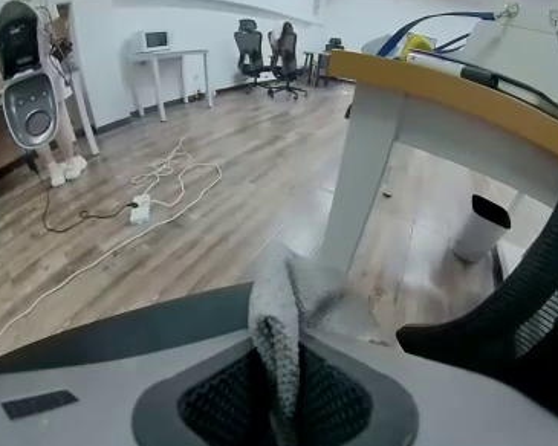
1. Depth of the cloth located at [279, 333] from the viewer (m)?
about 0.089 metres
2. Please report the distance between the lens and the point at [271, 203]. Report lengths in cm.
about 127.6 centimetres
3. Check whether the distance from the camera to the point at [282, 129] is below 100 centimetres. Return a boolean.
false
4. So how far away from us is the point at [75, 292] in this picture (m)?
about 0.756 metres
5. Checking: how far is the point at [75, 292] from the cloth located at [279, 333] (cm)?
about 110.0 centimetres
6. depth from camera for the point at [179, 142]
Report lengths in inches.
about 73.3 inches
